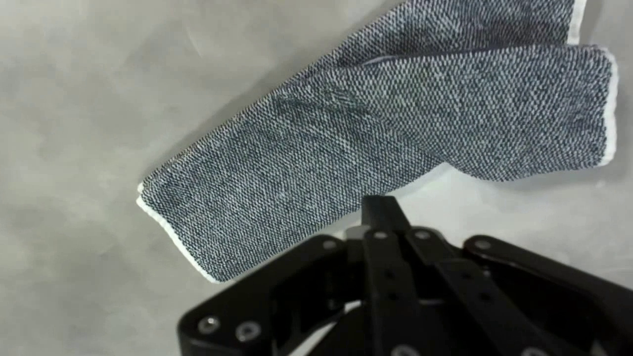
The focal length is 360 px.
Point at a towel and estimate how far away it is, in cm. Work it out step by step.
Location: (465, 84)
Opposite edges: (139, 195), (607, 51)
Apparent size = √((607 - 139)² + (195 - 51)²) = 490 px
Real size ≈ 39.9 cm
Distance from the camera = focal length · real size / apparent size = 360 · 39.9 / 490 = 29.3 cm
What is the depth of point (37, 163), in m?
0.359
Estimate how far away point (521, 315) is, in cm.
7.8
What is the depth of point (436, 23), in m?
0.290
